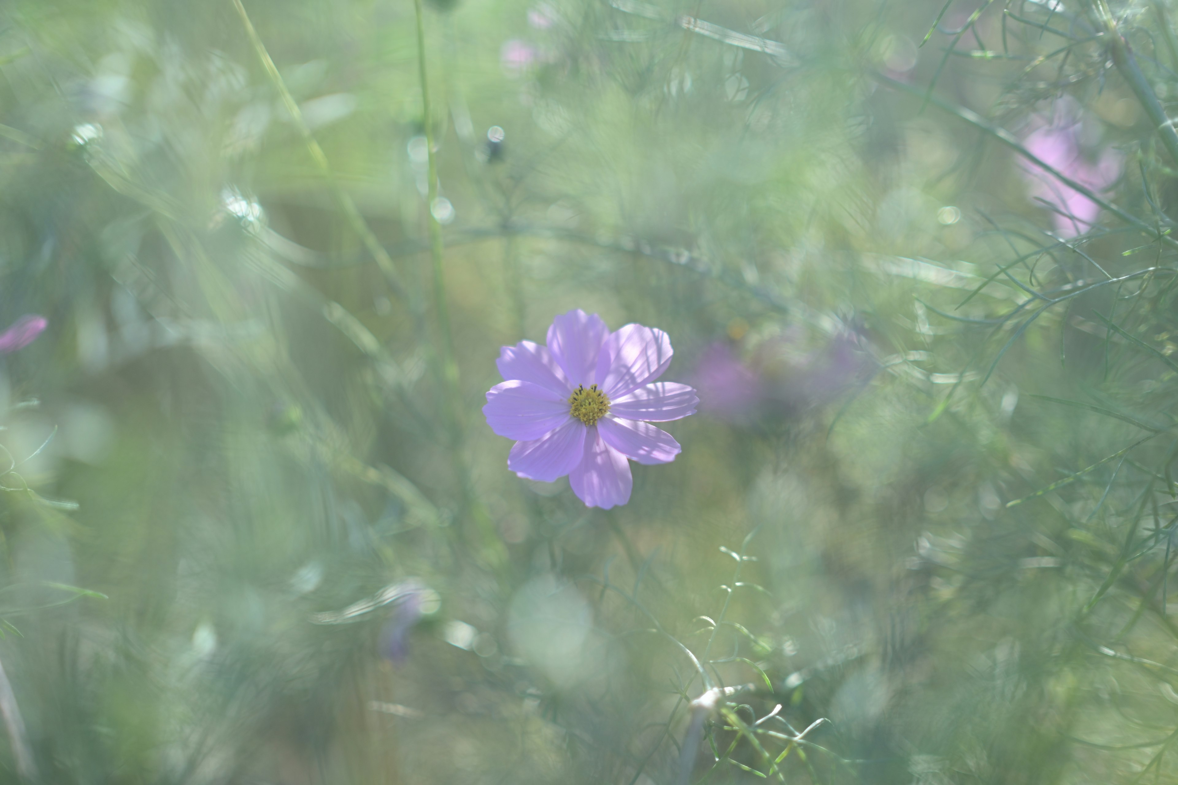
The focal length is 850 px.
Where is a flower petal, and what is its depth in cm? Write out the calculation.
Pixel: (524, 410)
Edge pixels: (483, 407), (568, 413)
Span in pixels = sqrt((568 - 483)^2 + (413 - 407)^2) = 85 px
Physical span ≈ 2.9 cm
Depth = focal length * physical span / span in pixels = 850 * 2.9 / 85 = 29.0 cm
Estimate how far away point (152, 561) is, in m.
0.417
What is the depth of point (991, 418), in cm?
37.6
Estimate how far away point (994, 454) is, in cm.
36.9
